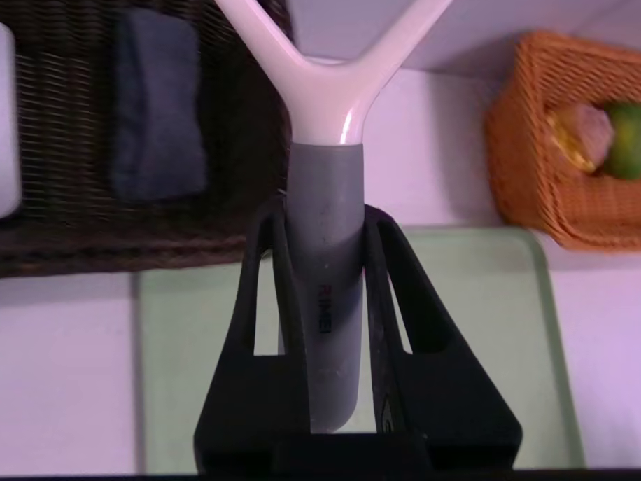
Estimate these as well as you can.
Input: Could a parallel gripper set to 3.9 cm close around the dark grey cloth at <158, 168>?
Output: No
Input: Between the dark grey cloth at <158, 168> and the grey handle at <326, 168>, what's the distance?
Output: 20.2 cm
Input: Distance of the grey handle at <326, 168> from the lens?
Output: 10.8 cm
